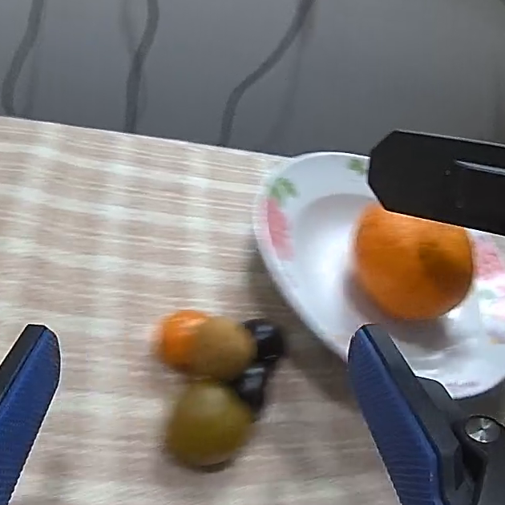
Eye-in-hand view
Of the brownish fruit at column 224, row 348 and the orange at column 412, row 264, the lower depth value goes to the brownish fruit.
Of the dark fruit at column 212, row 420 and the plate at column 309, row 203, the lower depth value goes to the dark fruit.
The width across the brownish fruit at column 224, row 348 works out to 25 millimetres.
